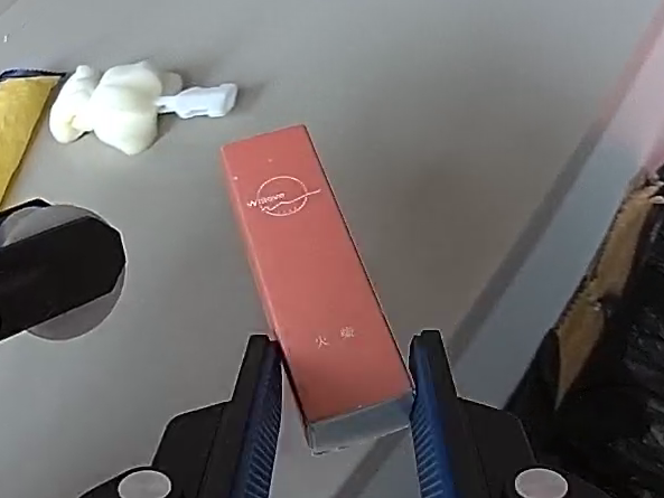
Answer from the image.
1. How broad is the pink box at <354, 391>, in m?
0.019 meters
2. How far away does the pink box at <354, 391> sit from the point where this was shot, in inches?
4.3 inches
